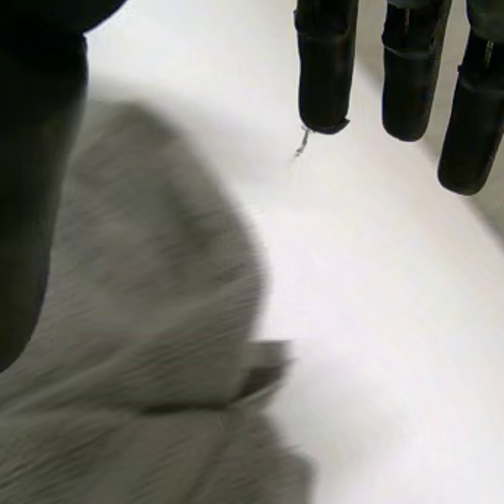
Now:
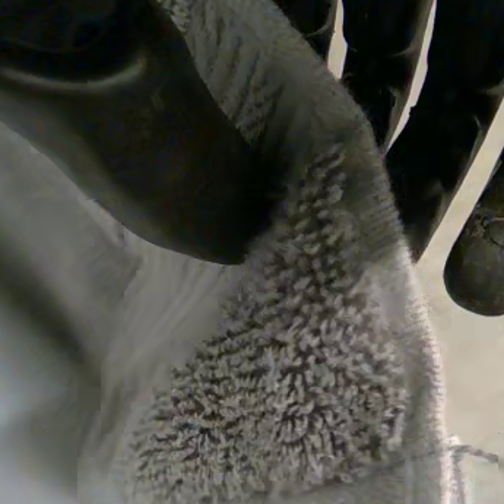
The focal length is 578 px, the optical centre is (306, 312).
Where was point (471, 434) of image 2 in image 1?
out of view
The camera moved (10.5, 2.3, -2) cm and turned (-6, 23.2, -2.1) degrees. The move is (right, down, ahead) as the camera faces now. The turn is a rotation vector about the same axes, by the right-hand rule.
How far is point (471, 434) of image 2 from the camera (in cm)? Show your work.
Same point in image 1: out of view, so can't triangulate
Depth by eye ≈ 74.3 cm
